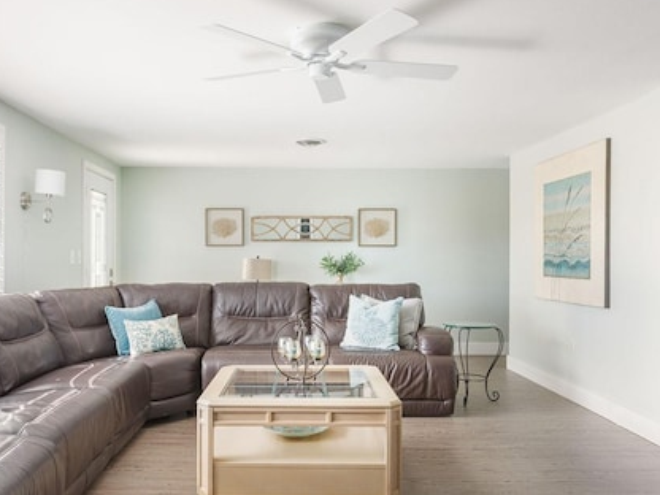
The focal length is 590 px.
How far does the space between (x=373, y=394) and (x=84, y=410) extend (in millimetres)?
1444

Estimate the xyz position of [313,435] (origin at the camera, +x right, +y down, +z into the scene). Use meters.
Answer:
(-0.09, 1.02, 3.18)

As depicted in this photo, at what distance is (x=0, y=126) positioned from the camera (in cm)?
427

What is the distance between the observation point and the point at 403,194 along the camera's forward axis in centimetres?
756

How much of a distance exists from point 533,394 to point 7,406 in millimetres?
4248

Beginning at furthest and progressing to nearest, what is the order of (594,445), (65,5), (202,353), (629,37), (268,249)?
(268,249) > (202,353) > (594,445) > (629,37) > (65,5)

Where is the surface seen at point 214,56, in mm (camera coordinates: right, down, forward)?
(-648, -1066, 3331)

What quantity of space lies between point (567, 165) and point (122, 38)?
3788 millimetres

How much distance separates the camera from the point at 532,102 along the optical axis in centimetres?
441

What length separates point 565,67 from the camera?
3.60 meters

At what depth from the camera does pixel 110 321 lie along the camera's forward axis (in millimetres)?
4632

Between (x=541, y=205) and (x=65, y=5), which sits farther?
(x=541, y=205)

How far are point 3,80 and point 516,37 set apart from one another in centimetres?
311

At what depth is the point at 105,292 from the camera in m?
4.90

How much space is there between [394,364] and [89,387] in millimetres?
2237

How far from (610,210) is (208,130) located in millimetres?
3313

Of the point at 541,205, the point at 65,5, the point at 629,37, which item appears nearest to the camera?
the point at 65,5

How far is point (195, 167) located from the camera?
7.30 meters

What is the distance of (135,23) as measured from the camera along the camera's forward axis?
2856 mm

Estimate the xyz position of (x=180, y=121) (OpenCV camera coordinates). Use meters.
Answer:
(-1.25, -1.04, 4.89)

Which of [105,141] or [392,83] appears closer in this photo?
[392,83]

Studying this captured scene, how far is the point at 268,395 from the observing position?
9.55 feet

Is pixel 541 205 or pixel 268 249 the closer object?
pixel 541 205
